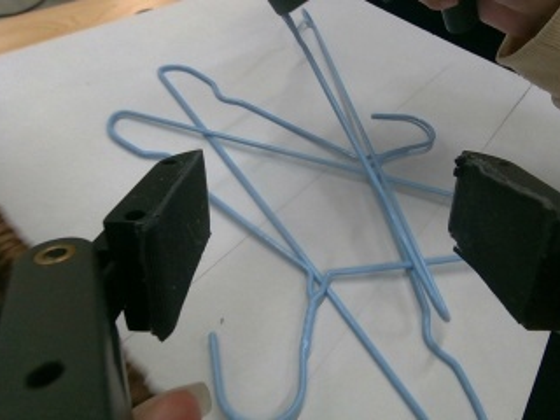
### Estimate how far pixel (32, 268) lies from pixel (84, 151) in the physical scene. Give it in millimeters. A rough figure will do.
They're about 259 millimetres apart.

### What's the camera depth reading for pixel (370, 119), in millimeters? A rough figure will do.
367 millimetres.

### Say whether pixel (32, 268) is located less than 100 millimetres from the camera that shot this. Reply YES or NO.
YES.

